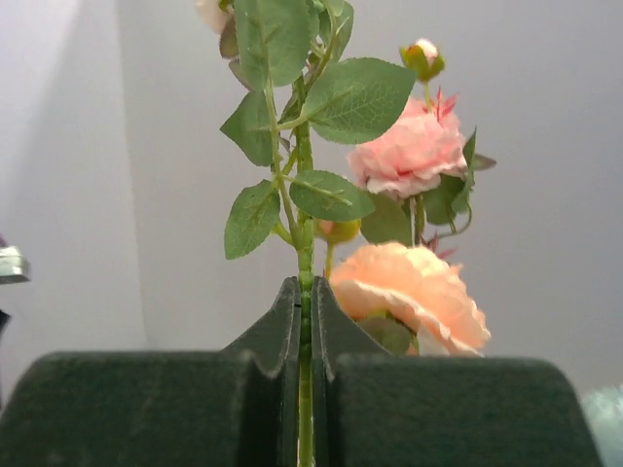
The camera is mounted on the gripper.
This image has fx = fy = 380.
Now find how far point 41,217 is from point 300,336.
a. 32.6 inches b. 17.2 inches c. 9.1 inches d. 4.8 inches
a
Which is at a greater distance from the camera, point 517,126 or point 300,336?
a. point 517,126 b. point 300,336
a
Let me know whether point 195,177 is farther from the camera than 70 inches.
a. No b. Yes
a
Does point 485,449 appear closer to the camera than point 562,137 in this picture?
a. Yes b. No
a
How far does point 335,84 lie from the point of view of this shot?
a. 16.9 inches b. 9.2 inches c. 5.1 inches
c
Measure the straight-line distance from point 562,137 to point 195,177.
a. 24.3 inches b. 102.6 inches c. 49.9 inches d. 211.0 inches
a
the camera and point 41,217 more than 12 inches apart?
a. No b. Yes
b
